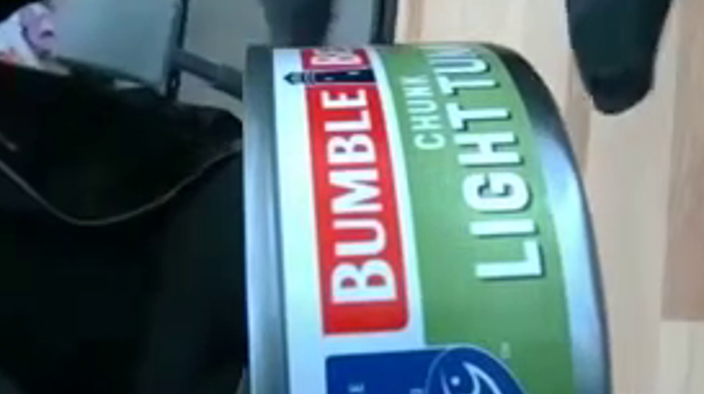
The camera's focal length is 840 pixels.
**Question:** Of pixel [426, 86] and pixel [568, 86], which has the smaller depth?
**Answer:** I'd say pixel [426, 86].

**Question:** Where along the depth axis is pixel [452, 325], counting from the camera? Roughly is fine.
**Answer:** About 8 centimetres from the camera.

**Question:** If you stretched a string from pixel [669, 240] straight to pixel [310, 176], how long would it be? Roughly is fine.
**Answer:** I get 35 centimetres.

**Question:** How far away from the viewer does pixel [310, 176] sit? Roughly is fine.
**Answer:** The camera is 9 centimetres from pixel [310, 176].

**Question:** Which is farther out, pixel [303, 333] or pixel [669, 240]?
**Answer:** Pixel [669, 240] lies farther out.

